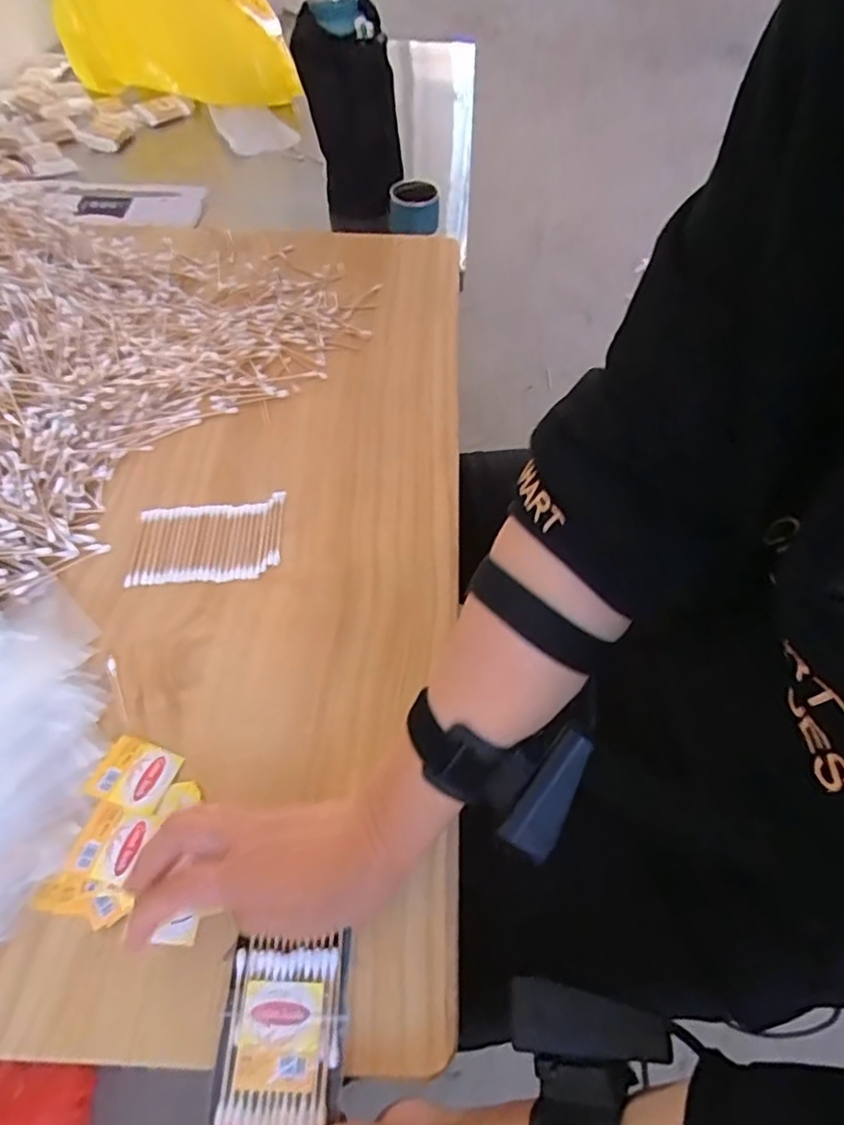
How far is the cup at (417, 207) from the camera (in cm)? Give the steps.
Opposite edges: (413, 180), (413, 235)
True span ~ 7.4 cm
Span in the image = 235 - 180 = 55 px
Focal length ~ 610 px
Depth = focal length * true span / span in the image = 610 * 7.4 / 55 = 82.1 cm
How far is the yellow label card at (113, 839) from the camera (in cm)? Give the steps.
Opposite edges: (64, 868), (161, 819)
True span ~ 6.3 cm
Span in the image = sqrt((161 - 64)**2 + (868 - 819)**2) = 109 px
Depth = focal length * true span / span in the image = 610 * 6.3 / 109 = 35.3 cm
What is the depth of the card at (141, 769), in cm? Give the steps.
Opposite edges: (99, 761), (167, 790)
True span ~ 4.6 cm
Span in the image = sqrt((167 - 99)**2 + (790 - 761)**2) = 74 px
Depth = focal length * true span / span in the image = 610 * 4.6 / 74 = 37.9 cm
